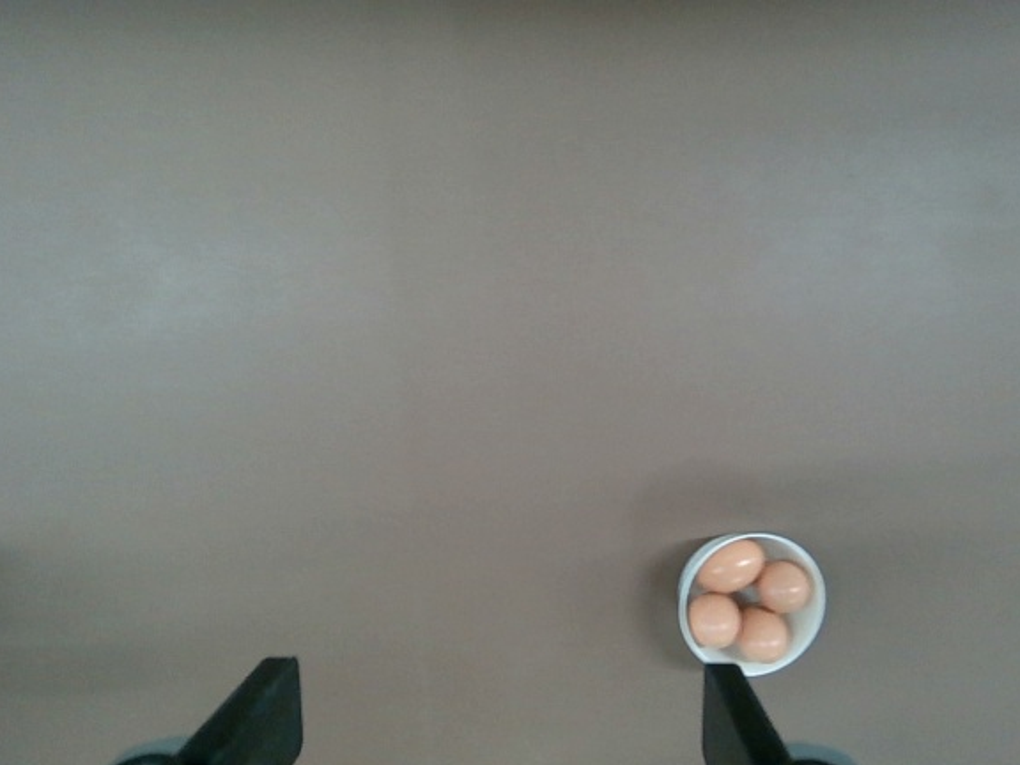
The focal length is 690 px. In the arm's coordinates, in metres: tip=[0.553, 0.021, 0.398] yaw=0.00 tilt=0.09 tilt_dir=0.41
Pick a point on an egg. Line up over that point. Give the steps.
Egg: pixel (712, 611)
Where the gripper would land: (494, 463)
Offset right in the picture ≈ 0.167 m
Offset up in the picture ≈ -0.117 m
Picture right, in the arm's axes = (cos(yaw), sin(yaw)) = (cos(0.00), sin(0.00)) = (1.000, 0.000)
Picture up, in the arm's axes = (-sin(yaw), cos(yaw)) = (0.000, 1.000)
Move = offset right × picture right + offset up × picture up = 0.167 × (1.000, 0.000) + (-0.117) × (0.000, 1.000) = (0.167, -0.117) m
Goal = tip + move = (0.553, 0.021) + (0.167, -0.117) = (0.720, -0.096) m
Length of the move = √(0.167² + (-0.117)²) = 0.204 m
Lined up before moving (within 0.02 m)? 0.204 ≥ 0.02, so no
